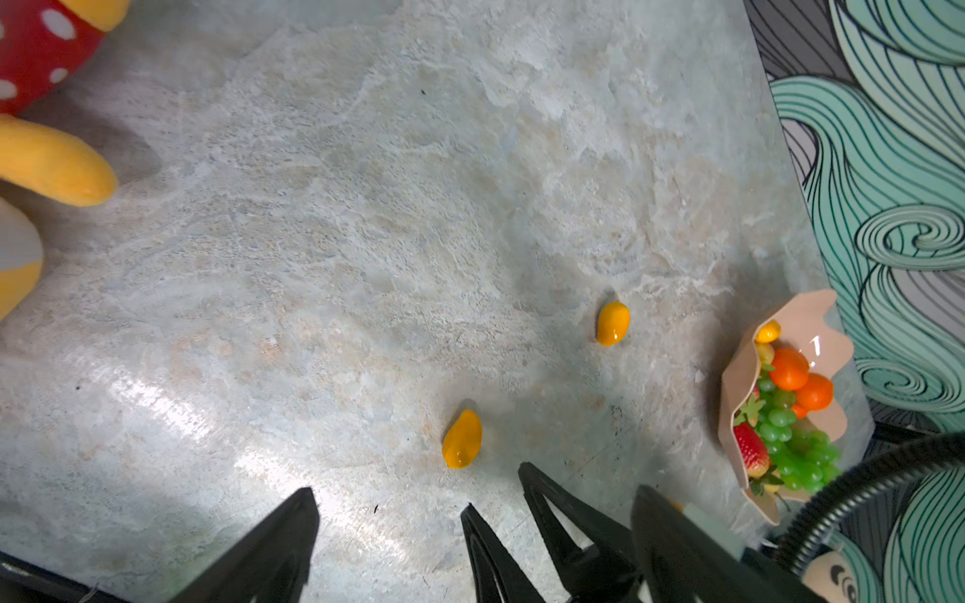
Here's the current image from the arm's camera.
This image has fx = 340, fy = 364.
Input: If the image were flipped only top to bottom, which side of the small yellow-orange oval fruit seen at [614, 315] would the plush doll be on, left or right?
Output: Left
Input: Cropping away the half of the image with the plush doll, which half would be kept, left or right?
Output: Right
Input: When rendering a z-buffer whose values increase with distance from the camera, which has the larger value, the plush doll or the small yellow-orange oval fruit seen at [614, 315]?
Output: The small yellow-orange oval fruit
